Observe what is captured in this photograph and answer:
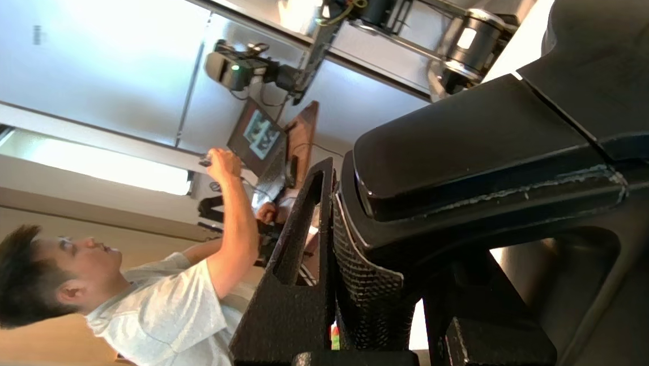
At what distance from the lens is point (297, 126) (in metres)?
1.289

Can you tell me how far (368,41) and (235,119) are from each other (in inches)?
25.13

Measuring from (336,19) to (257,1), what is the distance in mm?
533

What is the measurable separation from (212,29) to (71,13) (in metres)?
0.448

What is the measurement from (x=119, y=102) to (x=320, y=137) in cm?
84.1

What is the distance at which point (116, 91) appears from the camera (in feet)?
4.780

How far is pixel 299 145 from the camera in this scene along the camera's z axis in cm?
121.1

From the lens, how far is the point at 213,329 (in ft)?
3.084

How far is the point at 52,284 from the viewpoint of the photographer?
0.932 meters

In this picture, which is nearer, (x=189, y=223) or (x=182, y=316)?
(x=182, y=316)

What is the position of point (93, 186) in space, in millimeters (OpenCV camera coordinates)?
(-1894, 34, 3090)

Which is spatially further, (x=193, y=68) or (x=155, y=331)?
(x=193, y=68)

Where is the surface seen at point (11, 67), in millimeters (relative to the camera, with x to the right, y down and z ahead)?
(-1110, -409, 1358)

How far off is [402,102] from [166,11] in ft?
3.247

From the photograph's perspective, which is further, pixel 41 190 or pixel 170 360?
pixel 41 190

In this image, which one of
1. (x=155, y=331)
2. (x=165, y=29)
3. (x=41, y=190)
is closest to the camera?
(x=155, y=331)

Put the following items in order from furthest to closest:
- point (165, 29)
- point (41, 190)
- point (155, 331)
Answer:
point (41, 190) → point (165, 29) → point (155, 331)

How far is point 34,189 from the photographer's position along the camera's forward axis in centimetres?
283.5

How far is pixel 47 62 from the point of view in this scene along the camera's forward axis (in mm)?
1357

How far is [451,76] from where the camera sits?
1.277 meters

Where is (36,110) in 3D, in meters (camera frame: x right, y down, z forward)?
(-1.117, -0.279, 1.477)

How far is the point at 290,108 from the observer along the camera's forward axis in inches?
57.40

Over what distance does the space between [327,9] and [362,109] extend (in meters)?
0.627
